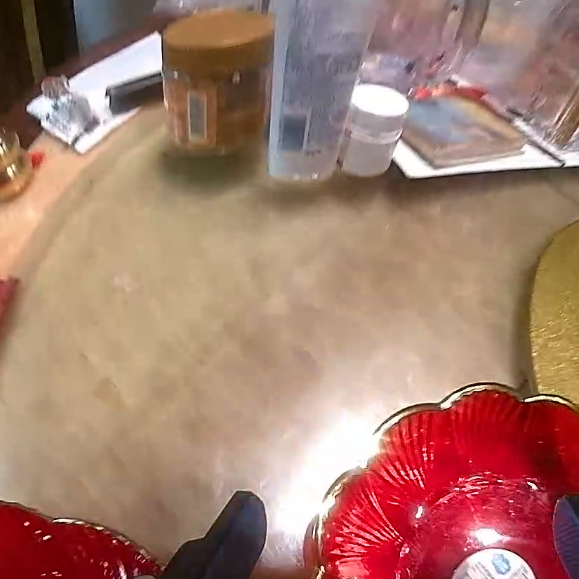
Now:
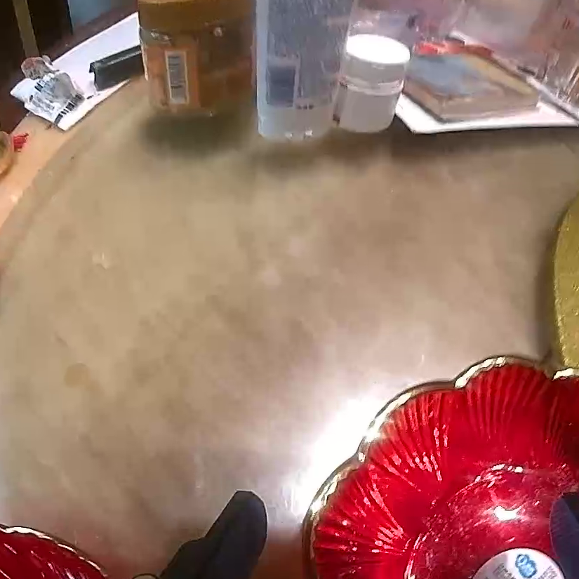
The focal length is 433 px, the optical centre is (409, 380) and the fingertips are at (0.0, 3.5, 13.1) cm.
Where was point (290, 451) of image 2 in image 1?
[297, 463]
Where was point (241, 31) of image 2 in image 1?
[257, 77]
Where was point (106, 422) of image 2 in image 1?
[127, 434]
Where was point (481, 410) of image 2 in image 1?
[463, 429]
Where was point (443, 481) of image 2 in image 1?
[429, 490]
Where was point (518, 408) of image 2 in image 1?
[495, 428]
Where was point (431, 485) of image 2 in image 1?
[419, 493]
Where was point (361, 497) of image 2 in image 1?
[362, 502]
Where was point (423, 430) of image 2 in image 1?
[413, 446]
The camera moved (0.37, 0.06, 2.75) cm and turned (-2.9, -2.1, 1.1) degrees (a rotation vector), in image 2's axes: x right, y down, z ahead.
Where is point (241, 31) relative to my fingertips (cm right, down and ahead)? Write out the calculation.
In image 1: (257, 77)
Lens distortion: too large to triangulate
Depth by eye ≈ 15.3 cm
Right of the camera ≈ -8.5 cm
Down from the camera ≈ -17.6 cm
Offset = (right, down, depth) - fingertips = (-8.5, -17.6, 15.3) - (0.0, 3.5, 13.1) = (-8.5, -21.1, 2.2) cm
Would closing now pinch that exact spot? no
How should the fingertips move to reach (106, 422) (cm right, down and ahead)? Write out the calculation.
In image 1: (127, 434)
Lens distortion: too large to triangulate
Depth by eye ≈ 15.8 cm
Right of the camera ≈ -13.5 cm
Down from the camera ≈ 1.9 cm
Offset = (right, down, depth) - fingertips = (-13.5, 1.9, 15.8) - (0.0, 3.5, 13.1) = (-13.5, -1.6, 2.7) cm
Would closing now pinch that exact spot? no
